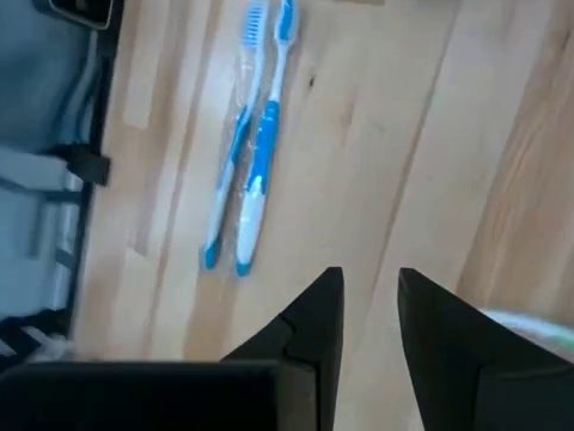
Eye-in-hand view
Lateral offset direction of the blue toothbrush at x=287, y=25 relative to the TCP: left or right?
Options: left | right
left
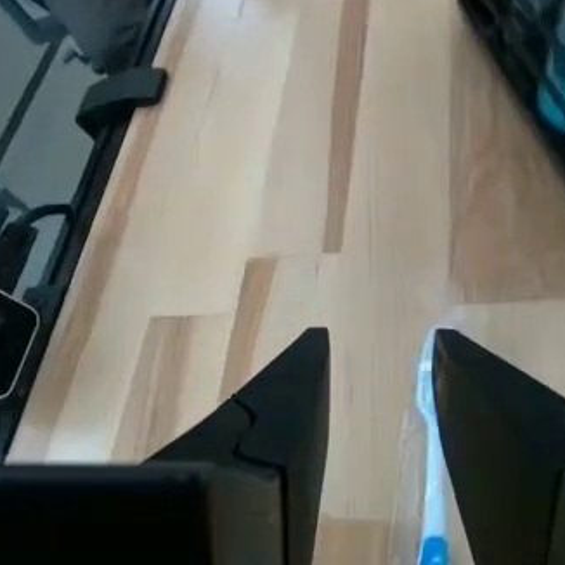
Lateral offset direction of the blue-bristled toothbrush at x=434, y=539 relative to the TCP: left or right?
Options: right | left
right
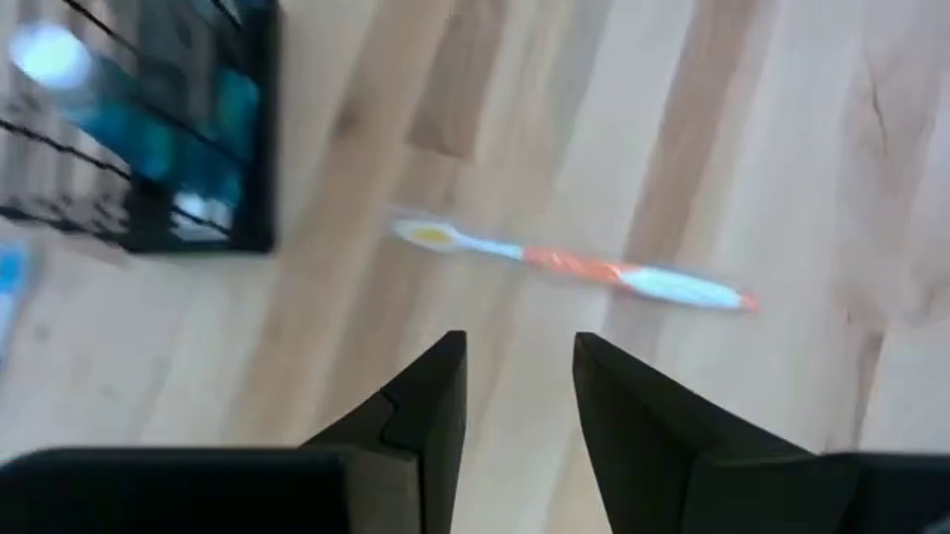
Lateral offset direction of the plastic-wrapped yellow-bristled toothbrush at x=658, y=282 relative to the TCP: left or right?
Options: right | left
right
